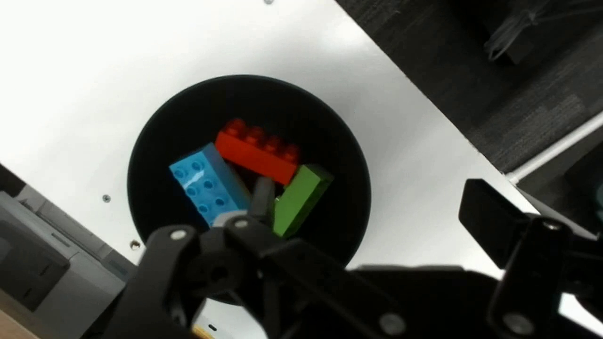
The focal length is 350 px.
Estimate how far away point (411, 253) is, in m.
0.319
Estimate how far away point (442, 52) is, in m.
1.065
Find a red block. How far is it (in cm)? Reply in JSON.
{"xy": [256, 155], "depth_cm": 26.8}
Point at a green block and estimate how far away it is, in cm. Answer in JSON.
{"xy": [302, 200], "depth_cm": 26.8}
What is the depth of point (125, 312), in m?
0.078
